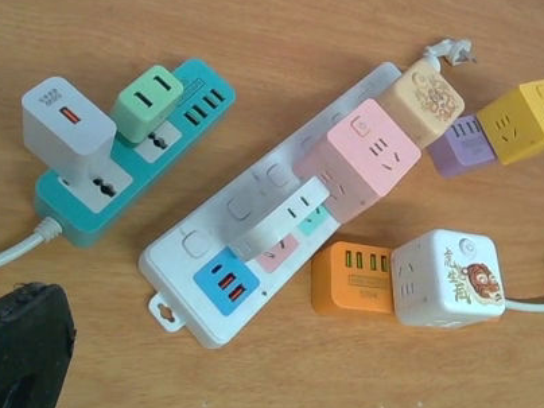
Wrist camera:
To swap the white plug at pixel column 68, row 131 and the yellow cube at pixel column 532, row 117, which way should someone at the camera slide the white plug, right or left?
right
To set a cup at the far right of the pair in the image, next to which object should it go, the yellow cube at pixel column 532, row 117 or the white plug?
the yellow cube
